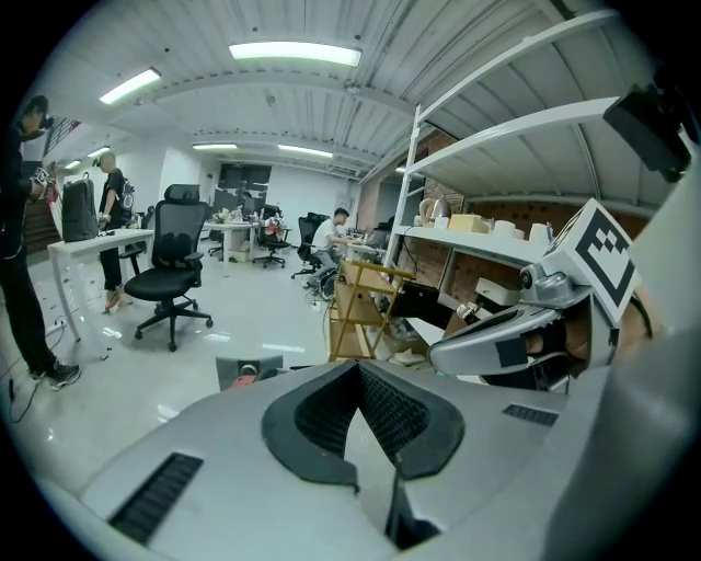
### Check if point <292, 184> is closer to camera than point <337, 153>. Write 1 for yes and 0 for no.
0

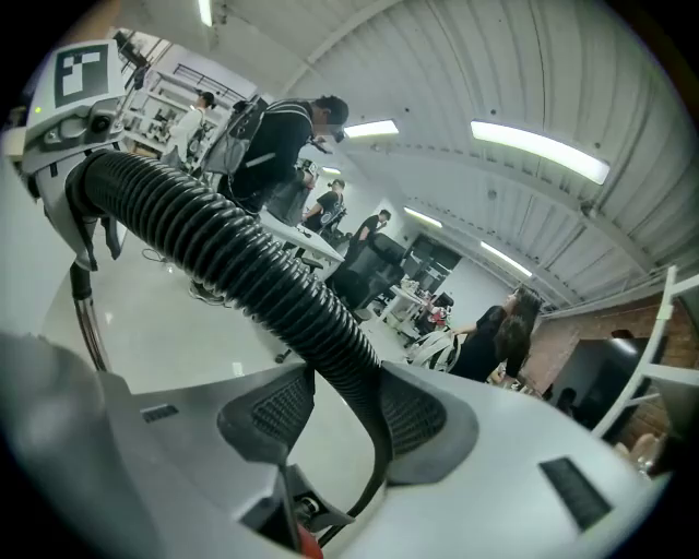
### Check if point <260, 193> is closer to camera than point <461, 162>. Write 1 for yes and 0 for no.
1

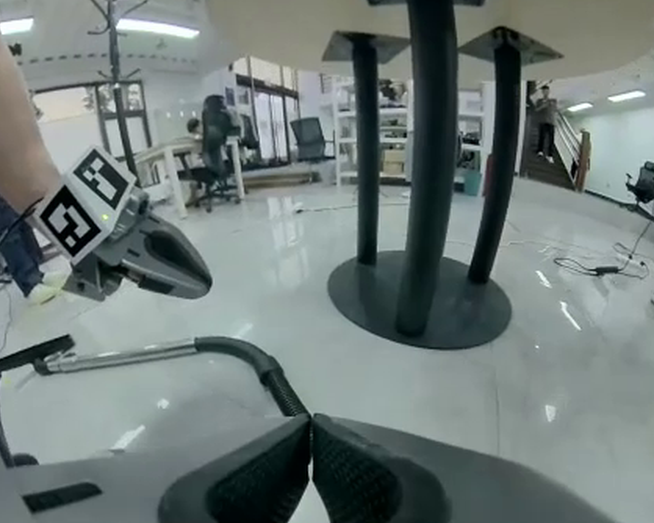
### Check if point <201, 191> is closer to camera than point <232, 371>. Write 1 for yes and 0 for no.
0

